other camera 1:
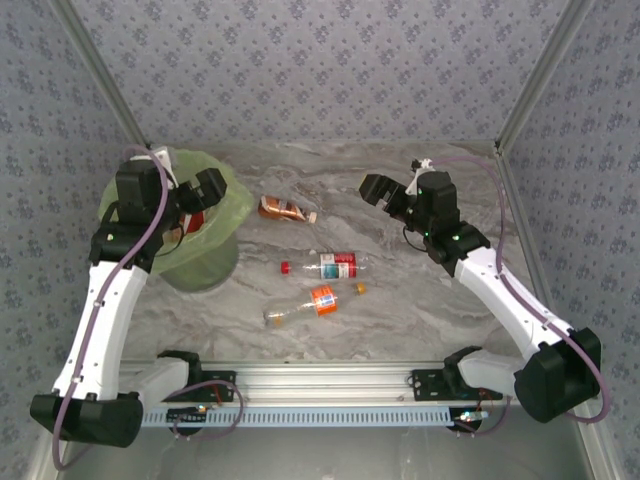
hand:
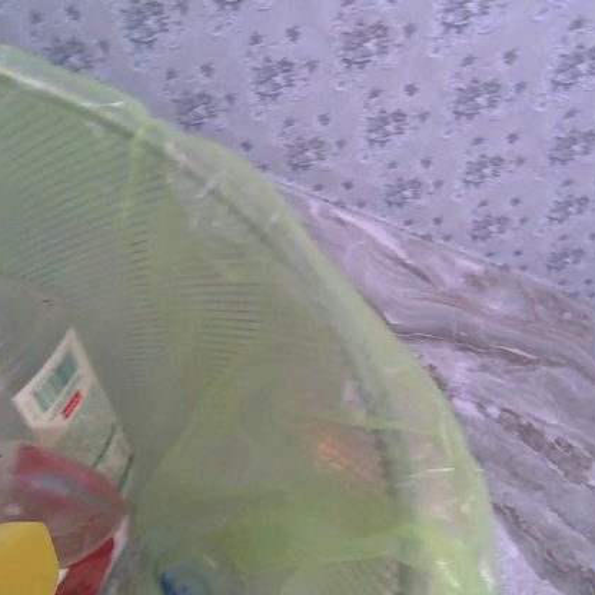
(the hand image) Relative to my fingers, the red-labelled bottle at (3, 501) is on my left.
